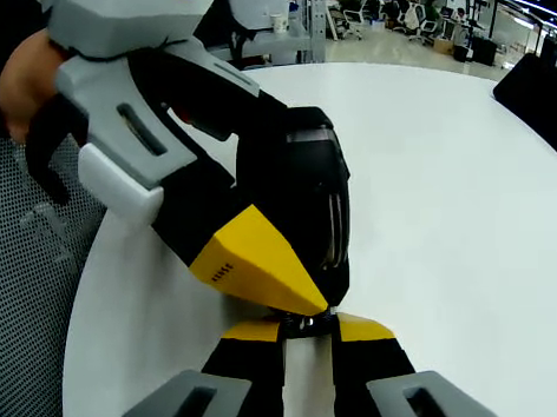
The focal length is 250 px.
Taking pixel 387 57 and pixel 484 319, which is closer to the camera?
pixel 484 319

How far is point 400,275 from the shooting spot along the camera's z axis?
0.433 feet

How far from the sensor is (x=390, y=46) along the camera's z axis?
2.984m

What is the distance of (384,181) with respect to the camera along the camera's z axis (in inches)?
7.20

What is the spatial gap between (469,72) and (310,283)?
3.968 meters

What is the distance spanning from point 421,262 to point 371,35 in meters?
4.803

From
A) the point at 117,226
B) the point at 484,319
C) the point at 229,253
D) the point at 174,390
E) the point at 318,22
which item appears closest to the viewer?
the point at 174,390

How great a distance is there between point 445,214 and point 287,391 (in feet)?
0.513

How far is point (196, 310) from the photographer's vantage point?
0.435 feet

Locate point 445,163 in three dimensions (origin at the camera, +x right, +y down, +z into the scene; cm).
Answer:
(15.2, -4.1, 19.1)

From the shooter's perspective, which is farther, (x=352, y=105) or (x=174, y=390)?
(x=352, y=105)

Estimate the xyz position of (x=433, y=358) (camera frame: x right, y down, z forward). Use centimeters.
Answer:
(7.9, 8.1, 9.5)

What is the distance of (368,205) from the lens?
169mm

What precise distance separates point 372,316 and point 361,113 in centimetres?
22.0

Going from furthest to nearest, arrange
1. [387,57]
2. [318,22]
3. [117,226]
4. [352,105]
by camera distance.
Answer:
[387,57]
[318,22]
[352,105]
[117,226]

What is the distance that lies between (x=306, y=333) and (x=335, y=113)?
23.0 centimetres

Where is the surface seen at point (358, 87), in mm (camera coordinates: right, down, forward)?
(108, -169, 308)

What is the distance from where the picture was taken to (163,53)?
0.324 feet

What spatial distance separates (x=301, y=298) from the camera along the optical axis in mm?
85

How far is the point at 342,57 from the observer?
2616 millimetres

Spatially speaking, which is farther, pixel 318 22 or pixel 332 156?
pixel 318 22

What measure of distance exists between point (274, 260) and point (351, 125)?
0.673 feet

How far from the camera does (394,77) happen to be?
1.109 feet
